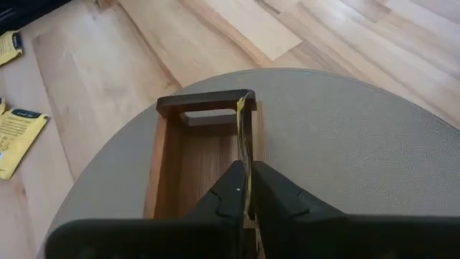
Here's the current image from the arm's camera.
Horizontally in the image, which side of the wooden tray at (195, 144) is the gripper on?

right

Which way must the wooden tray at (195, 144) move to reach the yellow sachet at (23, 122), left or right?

left

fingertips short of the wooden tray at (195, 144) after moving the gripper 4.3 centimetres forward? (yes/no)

yes

